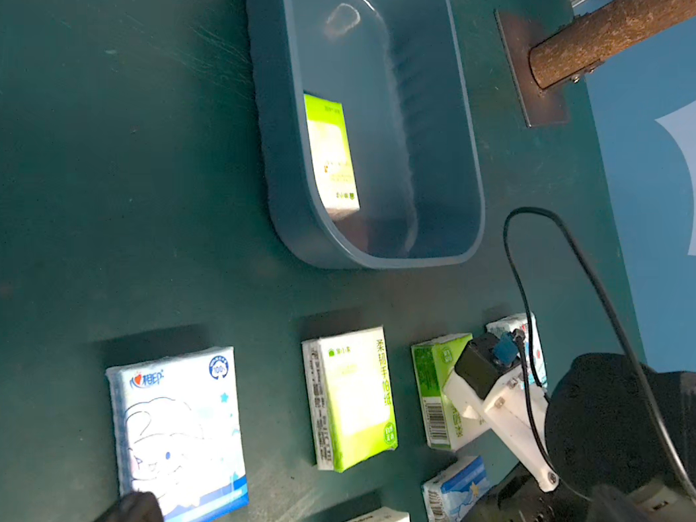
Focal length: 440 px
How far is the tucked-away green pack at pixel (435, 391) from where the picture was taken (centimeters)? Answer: Roughly 32.8 centimeters.
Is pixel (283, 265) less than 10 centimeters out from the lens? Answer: No
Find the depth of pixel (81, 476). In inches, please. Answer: Looks like 8.0 inches.
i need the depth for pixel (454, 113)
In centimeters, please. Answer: Maybe 33.2 centimeters.
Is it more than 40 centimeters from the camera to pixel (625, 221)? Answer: Yes
